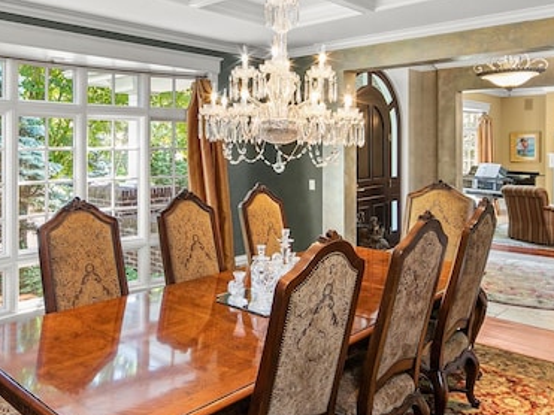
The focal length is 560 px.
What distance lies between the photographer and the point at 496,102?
13.7 m

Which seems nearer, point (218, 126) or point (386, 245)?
point (218, 126)

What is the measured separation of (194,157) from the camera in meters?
5.23

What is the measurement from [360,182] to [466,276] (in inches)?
181

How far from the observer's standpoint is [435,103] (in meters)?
9.14

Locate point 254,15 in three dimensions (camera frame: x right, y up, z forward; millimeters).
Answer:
(-194, 1543, 4564)

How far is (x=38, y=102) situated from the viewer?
171 inches

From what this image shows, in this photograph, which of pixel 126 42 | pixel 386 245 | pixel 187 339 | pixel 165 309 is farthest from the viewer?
pixel 386 245

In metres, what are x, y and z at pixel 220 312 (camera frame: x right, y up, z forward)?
(-0.26, -0.48, 2.47)

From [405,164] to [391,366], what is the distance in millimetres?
6267

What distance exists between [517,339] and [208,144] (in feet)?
10.1

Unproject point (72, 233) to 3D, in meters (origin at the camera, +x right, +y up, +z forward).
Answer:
(-1.05, -0.13, 2.74)

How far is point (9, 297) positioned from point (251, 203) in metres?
2.13

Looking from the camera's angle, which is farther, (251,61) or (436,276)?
(251,61)

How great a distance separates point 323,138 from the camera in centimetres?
321

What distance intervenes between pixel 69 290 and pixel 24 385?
1.09 m

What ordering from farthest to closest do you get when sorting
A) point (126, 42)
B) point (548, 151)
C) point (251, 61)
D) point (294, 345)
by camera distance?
point (548, 151) → point (251, 61) → point (126, 42) → point (294, 345)

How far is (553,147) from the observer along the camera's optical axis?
13082mm

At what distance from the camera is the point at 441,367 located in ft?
8.88

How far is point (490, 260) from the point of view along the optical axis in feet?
24.8

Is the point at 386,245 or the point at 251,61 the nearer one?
the point at 251,61

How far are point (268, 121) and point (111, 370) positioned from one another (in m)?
1.61

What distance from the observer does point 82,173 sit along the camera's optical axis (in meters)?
4.65
